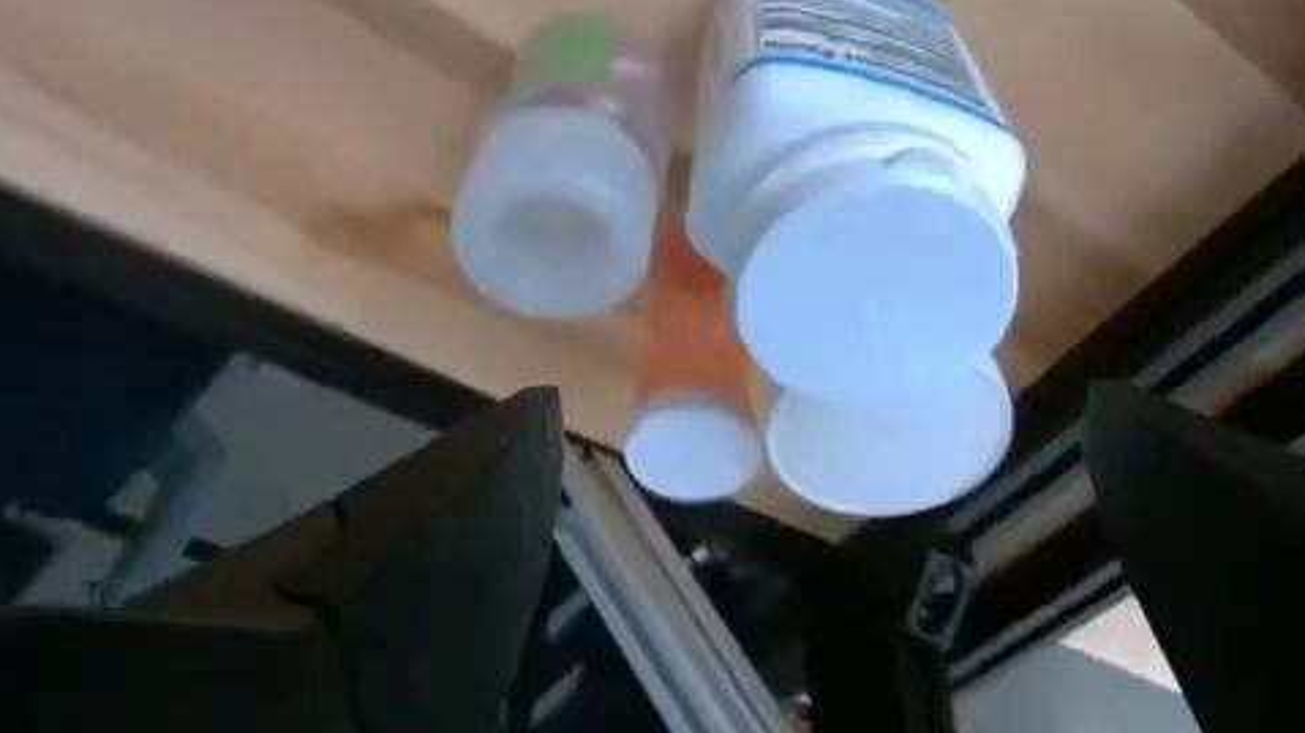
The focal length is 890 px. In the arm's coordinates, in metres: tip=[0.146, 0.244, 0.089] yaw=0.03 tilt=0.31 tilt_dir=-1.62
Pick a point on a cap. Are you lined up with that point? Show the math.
Cap: at (878, 268)
Where the gripper would land: (833, 302)
Offset right in the image ≈ 0.006 m
Offset up in the image ≈ 0.006 m
Image right, in the arm's axes = (cos(yaw), sin(yaw)) = (cos(0.03), sin(0.03)) = (1.000, 0.030)
Image up, in the arm's axes = (-sin(yaw), cos(yaw)) = (-0.030, 1.000)
Move = offset right × image right + offset up × image up = 0.006 × (1.000, 0.030) + 0.006 × (-0.030, 1.000) = (0.006, 0.006) m
New position = tip + move = (0.146, 0.244) + (0.006, 0.006) = (0.152, 0.250) m
Distance to move = √(0.006² + 0.006²) = 0.008 m
Lined up (within 0.02 m)? 0.008 < 0.02, so yes
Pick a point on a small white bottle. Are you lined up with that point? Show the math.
Small white bottle: at (562, 181)
Where the gripper would land: (833, 302)
Offset right in the image ≈ -0.043 m
Offset up in the image ≈ 0.002 m
Image right, in the arm's axes = (cos(yaw), sin(yaw)) = (cos(0.03), sin(0.03)) = (1.000, 0.030)
Image up, in the arm's axes = (-sin(yaw), cos(yaw)) = (-0.030, 1.000)
Move = offset right × image right + offset up × image up = -0.043 × (1.000, 0.030) + 0.002 × (-0.030, 1.000) = (-0.043, 0.001) m
New position = tip + move = (0.146, 0.244) + (-0.043, 0.001) = (0.103, 0.245) m
Distance to move = √((-0.043)² + 0.001²) = 0.043 m
Lined up (within 0.02 m)? 0.043 ≥ 0.02, so no
